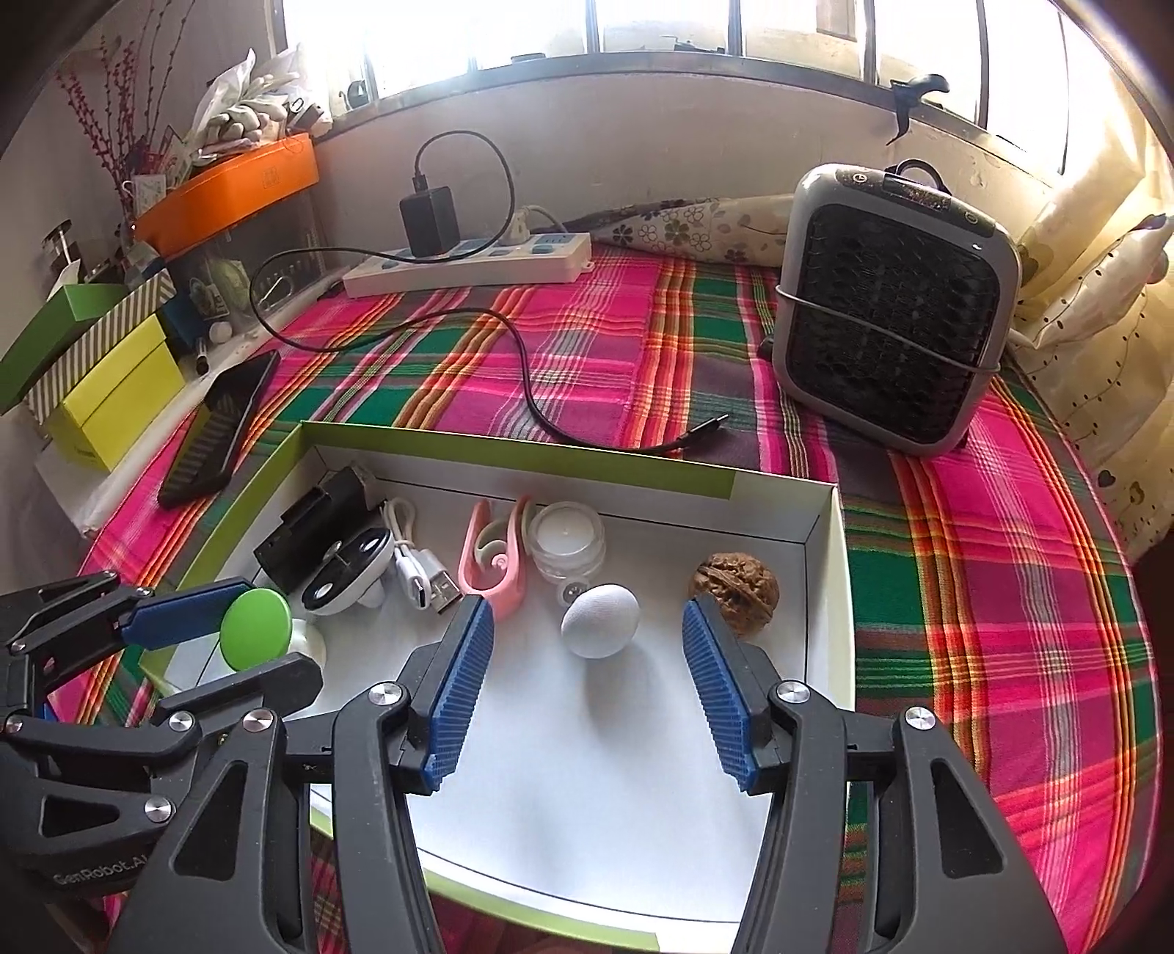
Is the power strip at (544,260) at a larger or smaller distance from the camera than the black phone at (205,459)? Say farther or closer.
Farther
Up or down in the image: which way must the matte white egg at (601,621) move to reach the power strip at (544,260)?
Up
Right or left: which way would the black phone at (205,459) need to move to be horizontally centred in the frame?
Right
